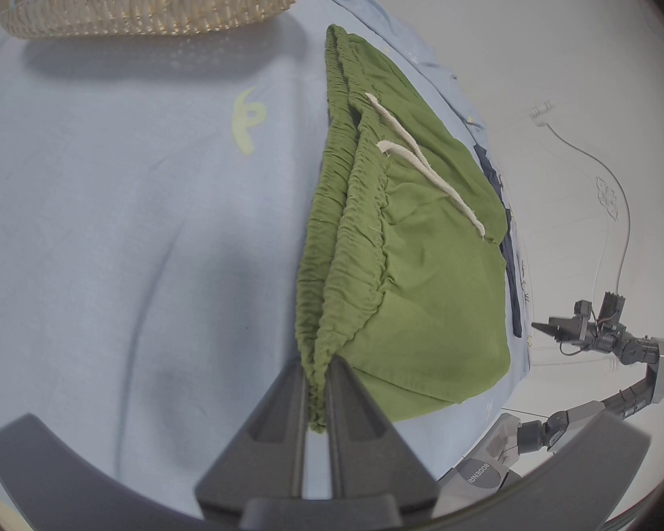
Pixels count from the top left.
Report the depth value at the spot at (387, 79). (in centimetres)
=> 17.1 centimetres
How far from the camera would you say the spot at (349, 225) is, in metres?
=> 0.096 metres
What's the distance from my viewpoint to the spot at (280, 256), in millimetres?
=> 100 millimetres
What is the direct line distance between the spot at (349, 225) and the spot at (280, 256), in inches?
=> 1.4 inches
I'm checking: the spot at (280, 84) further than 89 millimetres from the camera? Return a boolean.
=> true
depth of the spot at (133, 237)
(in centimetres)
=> 5.9 centimetres
